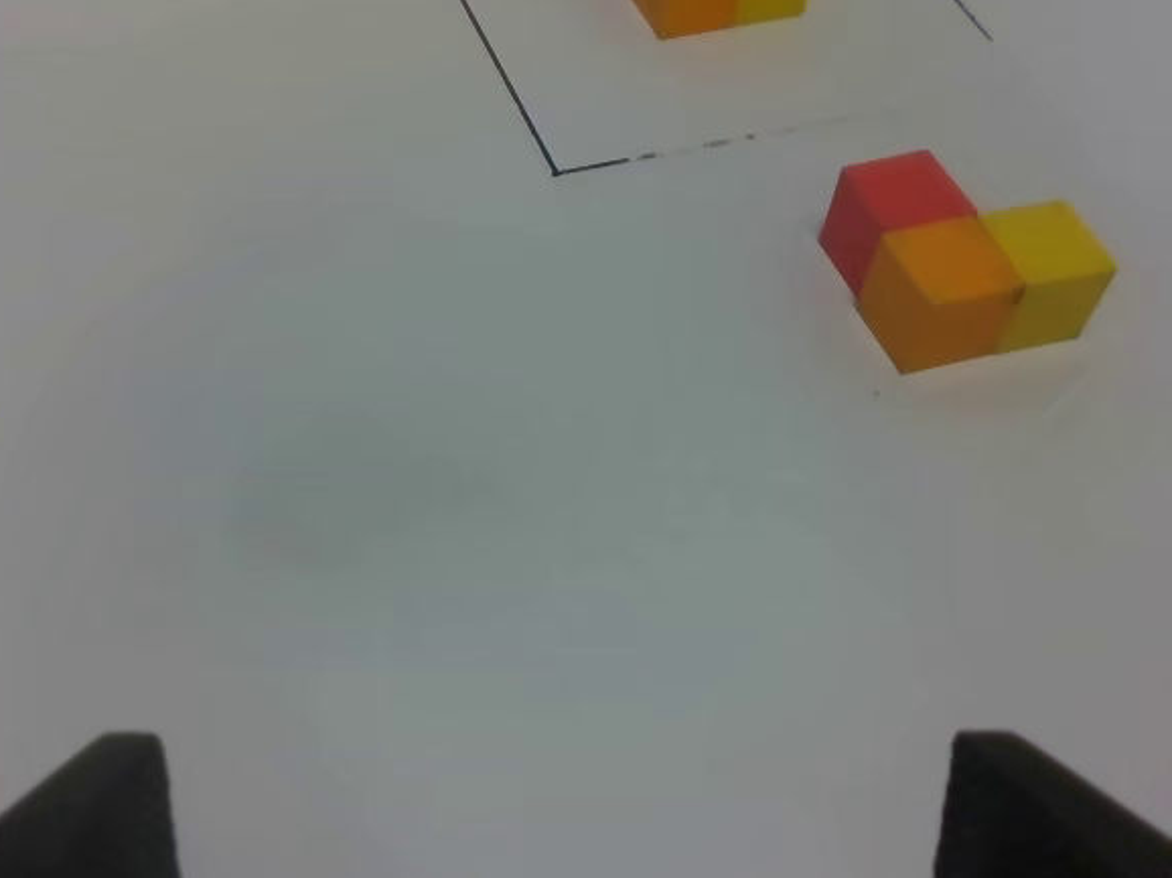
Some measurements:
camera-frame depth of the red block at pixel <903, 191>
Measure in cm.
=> In this image, the depth of the red block at pixel <903, 191> is roughly 47.8 centimetres.
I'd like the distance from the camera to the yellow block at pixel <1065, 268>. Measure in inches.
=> Looking through the camera, the yellow block at pixel <1065, 268> is about 17.7 inches away.
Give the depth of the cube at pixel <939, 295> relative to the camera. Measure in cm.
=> The cube at pixel <939, 295> is at a depth of 44.3 centimetres.
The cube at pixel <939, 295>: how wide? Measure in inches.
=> The breadth of the cube at pixel <939, 295> is about 2.3 inches.
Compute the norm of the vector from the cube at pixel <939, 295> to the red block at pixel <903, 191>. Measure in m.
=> The straight-line distance between the cube at pixel <939, 295> and the red block at pixel <903, 191> is 0.057 metres.
